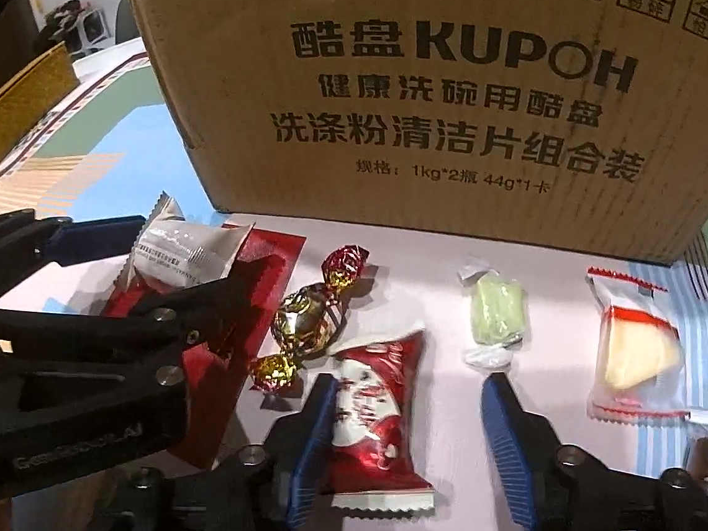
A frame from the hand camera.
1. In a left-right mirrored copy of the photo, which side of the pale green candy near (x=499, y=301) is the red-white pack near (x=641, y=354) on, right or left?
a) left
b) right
a) left
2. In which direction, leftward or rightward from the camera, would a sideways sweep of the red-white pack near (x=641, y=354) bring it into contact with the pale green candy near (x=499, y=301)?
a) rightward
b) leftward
b) leftward
